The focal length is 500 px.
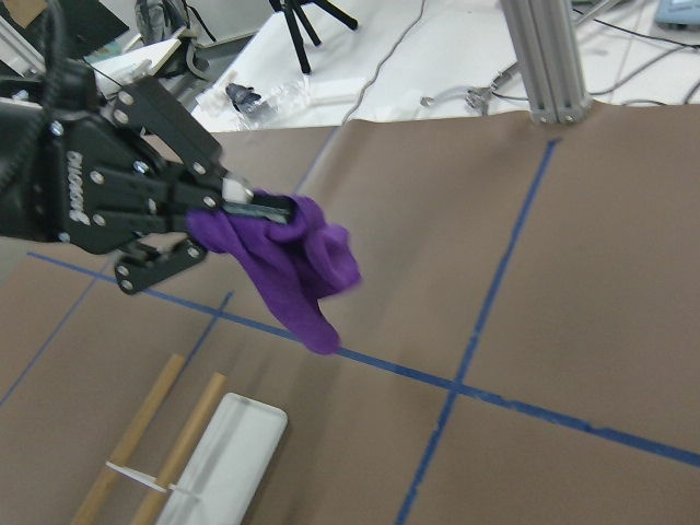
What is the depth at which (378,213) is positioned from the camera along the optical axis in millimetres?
717

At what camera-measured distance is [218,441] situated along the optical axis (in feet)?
2.021

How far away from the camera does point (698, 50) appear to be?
29.17 inches

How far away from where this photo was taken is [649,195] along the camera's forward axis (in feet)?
1.737

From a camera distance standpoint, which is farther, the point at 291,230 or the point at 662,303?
the point at 662,303

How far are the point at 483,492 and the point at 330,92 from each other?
38.82 inches

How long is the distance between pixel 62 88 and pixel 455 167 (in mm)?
525

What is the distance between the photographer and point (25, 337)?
101.5cm

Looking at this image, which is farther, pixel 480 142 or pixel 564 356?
pixel 480 142

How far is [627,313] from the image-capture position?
0.471 metres

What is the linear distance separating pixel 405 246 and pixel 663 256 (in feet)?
0.942

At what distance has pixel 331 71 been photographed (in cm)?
126.2

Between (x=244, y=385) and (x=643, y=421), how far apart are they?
44.9 centimetres

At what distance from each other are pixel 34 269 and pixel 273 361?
2.753 ft

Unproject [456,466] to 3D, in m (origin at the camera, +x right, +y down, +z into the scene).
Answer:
(0.098, 0.191, 0.467)

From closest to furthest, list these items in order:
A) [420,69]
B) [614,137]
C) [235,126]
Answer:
[614,137], [420,69], [235,126]

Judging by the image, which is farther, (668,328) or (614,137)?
(614,137)

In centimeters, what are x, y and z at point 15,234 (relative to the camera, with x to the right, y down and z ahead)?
(-18.7, -1.5, 28.1)

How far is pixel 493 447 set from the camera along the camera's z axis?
460mm

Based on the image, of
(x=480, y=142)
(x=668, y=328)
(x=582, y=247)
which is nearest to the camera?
(x=668, y=328)

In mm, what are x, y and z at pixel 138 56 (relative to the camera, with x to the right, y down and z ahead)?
(-913, -881, 2171)

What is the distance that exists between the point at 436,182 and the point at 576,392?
0.342m

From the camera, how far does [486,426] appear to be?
1.557ft
